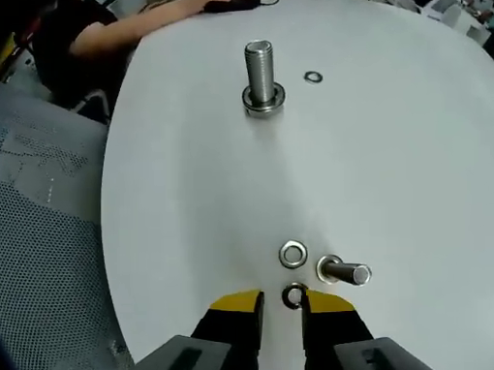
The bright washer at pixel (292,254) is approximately 2.0 cm in width.
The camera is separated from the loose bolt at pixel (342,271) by 9.0 cm.
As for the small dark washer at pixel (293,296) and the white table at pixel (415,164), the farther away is the white table.
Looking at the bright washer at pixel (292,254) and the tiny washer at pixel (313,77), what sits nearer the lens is the bright washer.
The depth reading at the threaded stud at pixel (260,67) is 11.9 cm.
